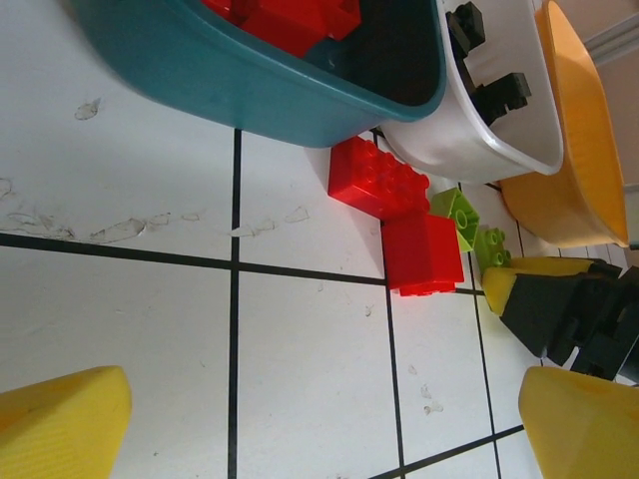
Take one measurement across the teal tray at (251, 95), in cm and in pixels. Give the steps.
True size ≈ 14.4 cm
Opposite edges: (117, 73), (444, 73)
Size in the image = 444 - 117 = 327 px
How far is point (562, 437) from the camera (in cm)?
8.0
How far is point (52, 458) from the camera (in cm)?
6.8
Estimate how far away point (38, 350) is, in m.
0.119
